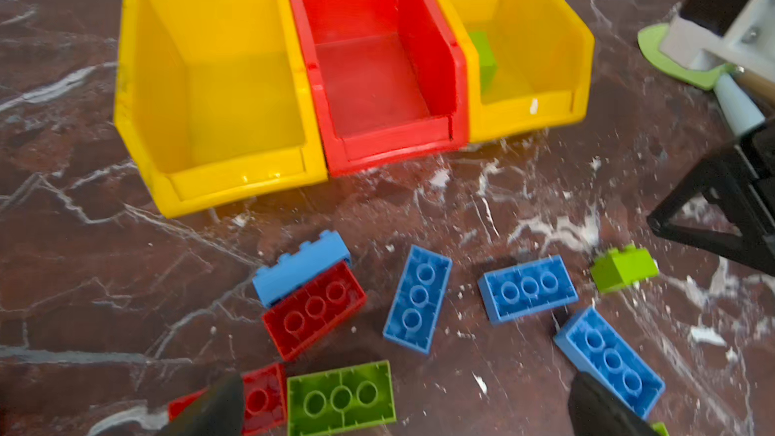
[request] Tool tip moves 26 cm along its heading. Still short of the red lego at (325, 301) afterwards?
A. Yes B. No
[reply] B
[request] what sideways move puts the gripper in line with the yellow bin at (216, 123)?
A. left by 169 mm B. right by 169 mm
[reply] A
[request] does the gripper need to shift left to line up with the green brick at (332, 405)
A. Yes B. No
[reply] A
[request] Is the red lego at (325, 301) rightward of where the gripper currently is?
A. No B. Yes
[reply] A
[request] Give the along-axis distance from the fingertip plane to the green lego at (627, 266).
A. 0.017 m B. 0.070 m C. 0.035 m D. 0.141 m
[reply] D
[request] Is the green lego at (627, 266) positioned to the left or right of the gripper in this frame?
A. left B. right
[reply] B
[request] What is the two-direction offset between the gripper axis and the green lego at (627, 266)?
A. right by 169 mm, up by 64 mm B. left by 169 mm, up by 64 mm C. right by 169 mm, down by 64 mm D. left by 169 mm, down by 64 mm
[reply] C
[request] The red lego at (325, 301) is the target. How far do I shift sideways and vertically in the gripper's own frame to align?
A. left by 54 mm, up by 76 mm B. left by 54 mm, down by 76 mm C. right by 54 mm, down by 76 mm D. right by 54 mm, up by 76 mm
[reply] B
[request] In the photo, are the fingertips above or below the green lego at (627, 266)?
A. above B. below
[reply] B
